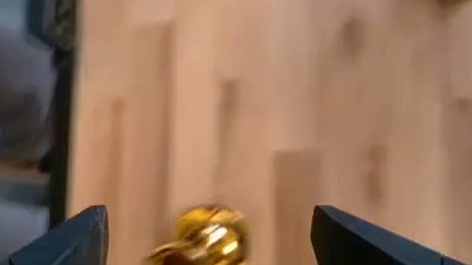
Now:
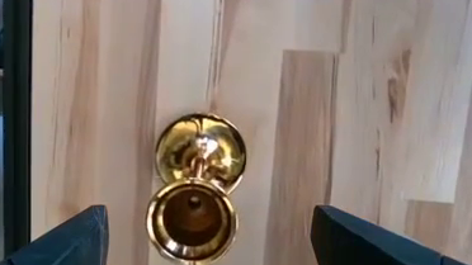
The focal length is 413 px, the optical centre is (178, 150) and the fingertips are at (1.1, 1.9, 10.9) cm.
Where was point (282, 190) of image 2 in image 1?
out of view
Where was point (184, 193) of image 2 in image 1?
[179, 256]
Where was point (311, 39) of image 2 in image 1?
[296, 142]
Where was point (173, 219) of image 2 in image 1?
out of view
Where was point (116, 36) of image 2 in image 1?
[137, 148]
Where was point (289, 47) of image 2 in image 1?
[278, 149]
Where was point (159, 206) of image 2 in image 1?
[156, 262]
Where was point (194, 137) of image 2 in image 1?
[200, 228]
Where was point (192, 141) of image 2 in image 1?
[198, 231]
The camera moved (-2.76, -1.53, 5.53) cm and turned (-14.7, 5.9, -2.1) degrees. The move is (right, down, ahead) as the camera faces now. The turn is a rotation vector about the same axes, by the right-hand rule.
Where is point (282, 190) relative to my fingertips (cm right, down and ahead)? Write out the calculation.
Same point in image 1: out of view, so can't triangulate
Depth by eye ~ 30.4 cm
Right of the camera = (x - centre x) * depth / focal length = (282 - 178) * 30.4 / 413 = 7.7 cm
Down from the camera = (y - centre y) * depth / focal length = (190 - 150) * 30.4 / 413 = 2.9 cm
Offset = (right, down, depth) - fingertips = (7.7, 2.9, 30.4) - (1.1, 1.9, 10.9) = (6.6, 1.0, 19.5) cm
Between the fingers? no
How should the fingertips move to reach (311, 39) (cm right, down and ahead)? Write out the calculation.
Same point in image 1: (296, 142)
Lens distortion: small
Without the rotation = (296, 142) rotated by (14.7, -5.9, 2.1) degrees = (257, 38)
Disparity in x = 257 - 311 = -54 px
Pixels from centre = 257 - 178 = 79 px
Depth = (focal length * move right - pixels from centre * move ahead) / disparity = (413 * (-2.76) - 79 * 5.53) / (-54) = (-1139.88 - 436.87) / (-54) = -1576.75 / (-54) = 29.2 cm
Right of the camera = (x - centre x) * depth / focal length = (311 - 178) * 29.2 / 413 = 9.4 cm
Down from the camera = (y - centre y) * depth / focal length = (39 - 150) * 29.2 / 413 = -7.8 cm
Offset = (right, down, depth) - fingertips = (9.4, -7.8, 29.2) - (1.1, 1.9, 10.9) = (8.3, -9.7, 18.3) cm
Between the fingers? no
